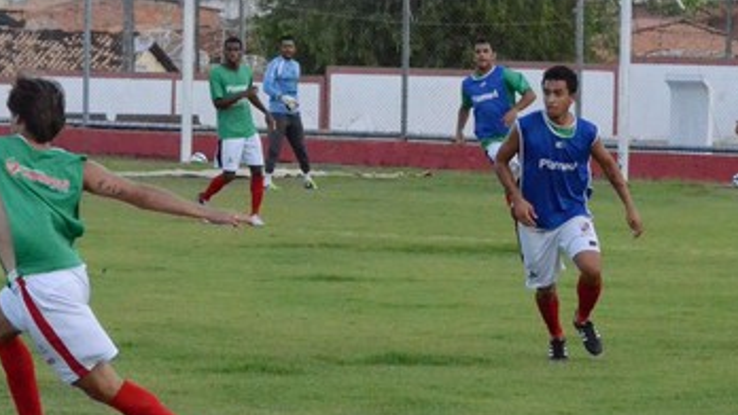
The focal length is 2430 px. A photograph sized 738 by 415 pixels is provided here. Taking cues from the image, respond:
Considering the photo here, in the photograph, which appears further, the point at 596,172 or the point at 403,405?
the point at 596,172

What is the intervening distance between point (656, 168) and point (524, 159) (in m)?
19.8

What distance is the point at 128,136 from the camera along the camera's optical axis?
3870cm

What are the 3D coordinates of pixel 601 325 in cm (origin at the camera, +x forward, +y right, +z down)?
(1629, 156, 79)

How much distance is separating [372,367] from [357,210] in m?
13.5

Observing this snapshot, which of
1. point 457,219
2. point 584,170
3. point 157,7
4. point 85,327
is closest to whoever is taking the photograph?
point 85,327

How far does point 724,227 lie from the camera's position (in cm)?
2544

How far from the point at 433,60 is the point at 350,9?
4.15 meters

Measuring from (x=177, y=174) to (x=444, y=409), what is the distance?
20.1 meters

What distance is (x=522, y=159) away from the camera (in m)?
14.7

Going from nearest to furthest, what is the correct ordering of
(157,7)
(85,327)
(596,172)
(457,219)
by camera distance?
(85,327)
(457,219)
(596,172)
(157,7)

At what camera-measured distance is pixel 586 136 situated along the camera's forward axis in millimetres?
14628

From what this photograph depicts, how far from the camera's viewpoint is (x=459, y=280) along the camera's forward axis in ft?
63.2

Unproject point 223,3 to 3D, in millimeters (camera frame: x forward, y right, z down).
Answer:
(49444, -2955, -4162)

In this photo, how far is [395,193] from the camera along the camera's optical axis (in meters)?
30.7

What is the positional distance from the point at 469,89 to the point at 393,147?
39.9 ft

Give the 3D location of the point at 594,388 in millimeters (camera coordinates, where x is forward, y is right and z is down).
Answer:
(13224, 1232, 989)

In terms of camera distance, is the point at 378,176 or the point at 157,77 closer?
the point at 378,176

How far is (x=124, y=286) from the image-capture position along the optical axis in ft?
60.1

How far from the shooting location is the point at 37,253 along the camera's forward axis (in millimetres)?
10111

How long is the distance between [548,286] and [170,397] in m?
2.95

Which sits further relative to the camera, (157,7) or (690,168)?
(157,7)

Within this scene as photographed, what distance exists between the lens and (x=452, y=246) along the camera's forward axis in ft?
74.1
